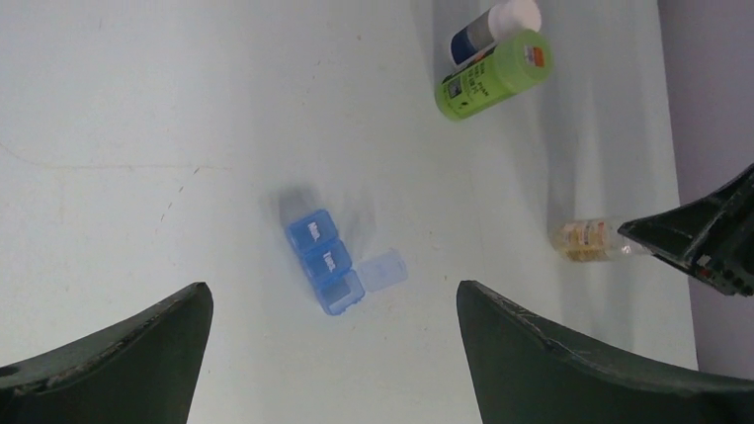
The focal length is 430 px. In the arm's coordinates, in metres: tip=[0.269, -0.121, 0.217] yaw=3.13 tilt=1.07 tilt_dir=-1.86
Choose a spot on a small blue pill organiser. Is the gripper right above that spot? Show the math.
Small blue pill organiser: pixel (339, 284)
Where the gripper would land: (219, 294)
Error right in the picture ≈ 0.095 m
Error up in the picture ≈ 0.008 m
Picture right, in the arm's axes = (cos(yaw), sin(yaw)) = (cos(3.13), sin(3.13)) = (-1.000, 0.012)
Picture up, in the arm's axes = (-sin(yaw), cos(yaw)) = (-0.012, -1.000)
Move = error right × picture right + error up × picture up = 0.095 × (-1.000, 0.012) + 0.008 × (-0.012, -1.000) = (-0.095, -0.007) m
New position = tip + move = (0.269, -0.121) + (-0.095, -0.007) = (0.174, -0.128) m
Length of the move = √((-0.095)² + (-0.007)²) = 0.095 m
Lined up (within 0.02 m)? 0.095 ≥ 0.02, so no
